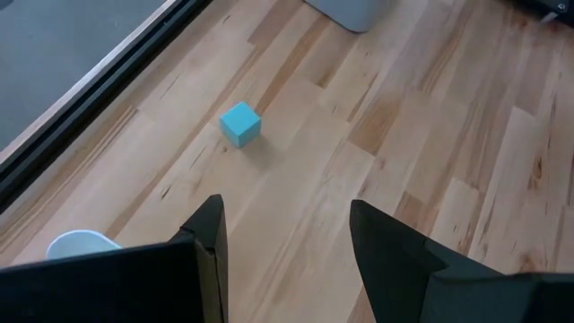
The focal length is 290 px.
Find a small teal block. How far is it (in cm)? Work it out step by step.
Position in the image: (239, 121)
Endpoints: (226, 135), (256, 113)
Size in the image = sqrt((256 - 226)^2 + (135 - 113)^2) = 37 px
Physical size ≈ 3.7 cm
Distance = focal length * physical size / size in the image = 290 * 3.7 / 37 = 29.0 cm
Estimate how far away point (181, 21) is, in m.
0.340
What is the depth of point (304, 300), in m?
0.264
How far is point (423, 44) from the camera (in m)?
0.391
